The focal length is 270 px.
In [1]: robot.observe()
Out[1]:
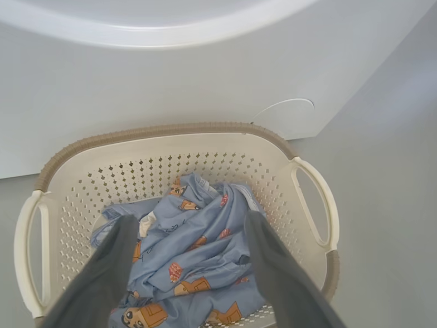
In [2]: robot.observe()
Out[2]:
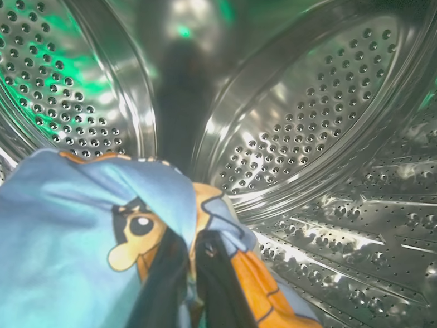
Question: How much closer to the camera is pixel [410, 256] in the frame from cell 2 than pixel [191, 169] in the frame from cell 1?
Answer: 142 mm

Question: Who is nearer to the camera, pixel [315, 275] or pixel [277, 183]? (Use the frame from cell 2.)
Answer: pixel [315, 275]

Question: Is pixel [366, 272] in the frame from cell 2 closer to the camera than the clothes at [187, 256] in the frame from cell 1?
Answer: yes

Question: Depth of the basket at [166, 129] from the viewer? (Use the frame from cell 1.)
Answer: 319 mm

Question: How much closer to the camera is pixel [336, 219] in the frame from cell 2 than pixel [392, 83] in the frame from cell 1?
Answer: 376 mm

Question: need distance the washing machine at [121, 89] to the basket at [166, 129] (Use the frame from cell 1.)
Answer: 67 mm

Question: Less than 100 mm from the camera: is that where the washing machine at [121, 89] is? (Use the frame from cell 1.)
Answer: no

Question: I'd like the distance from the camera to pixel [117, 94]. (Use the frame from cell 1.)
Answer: 282 mm

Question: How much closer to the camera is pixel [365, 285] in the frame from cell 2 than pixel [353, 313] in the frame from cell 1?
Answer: 145 mm

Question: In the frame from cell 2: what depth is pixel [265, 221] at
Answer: 366 mm

